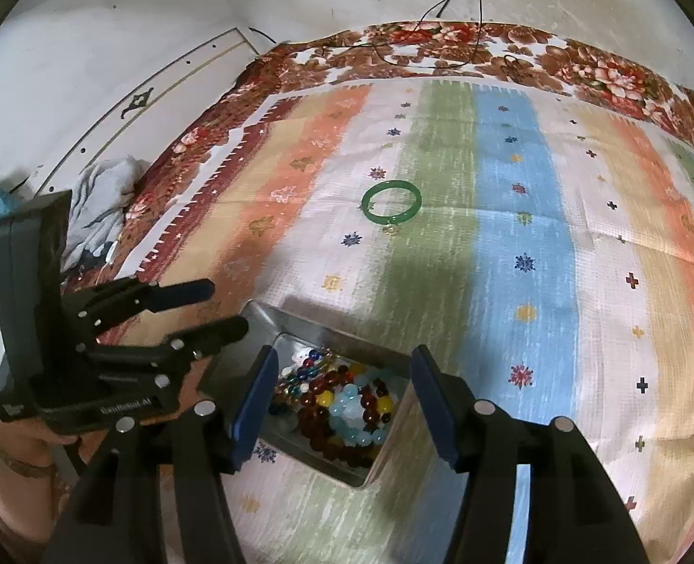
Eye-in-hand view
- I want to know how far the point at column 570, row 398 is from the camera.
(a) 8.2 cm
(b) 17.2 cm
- (b)
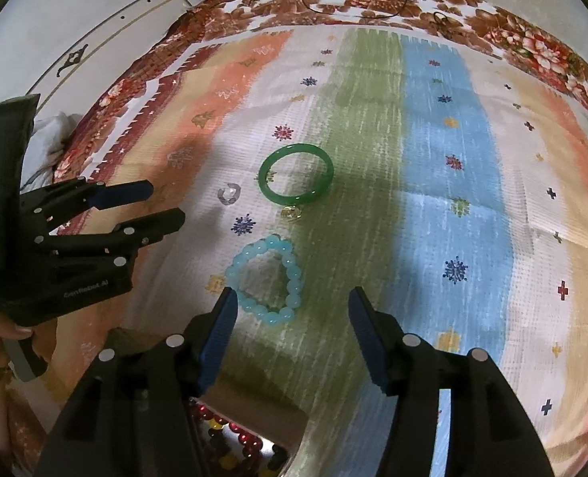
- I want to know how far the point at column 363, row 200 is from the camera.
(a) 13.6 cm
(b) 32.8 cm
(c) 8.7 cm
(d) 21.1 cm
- (d)
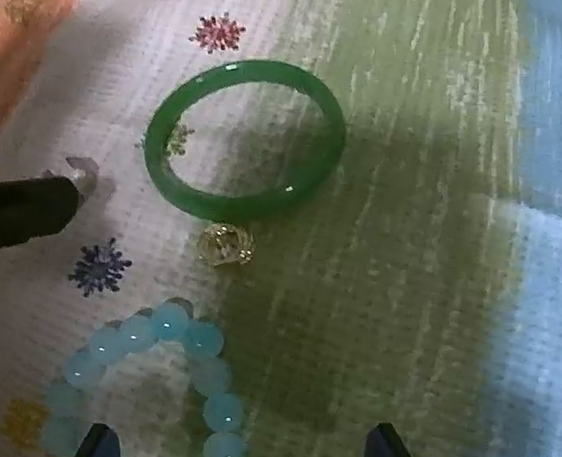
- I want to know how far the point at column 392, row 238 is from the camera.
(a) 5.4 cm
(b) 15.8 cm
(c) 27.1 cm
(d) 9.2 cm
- (b)
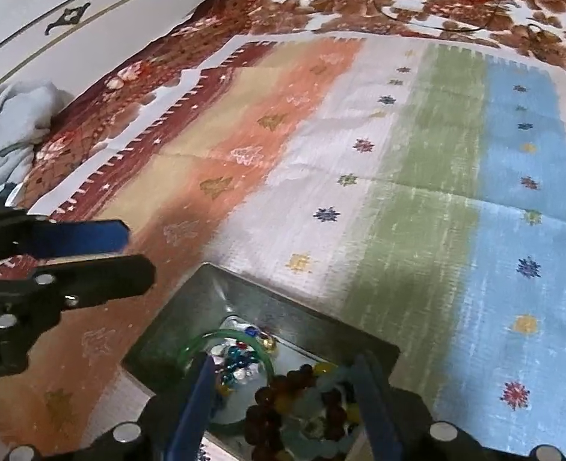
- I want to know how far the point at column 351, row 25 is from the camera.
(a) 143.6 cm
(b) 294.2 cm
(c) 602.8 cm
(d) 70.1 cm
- (d)
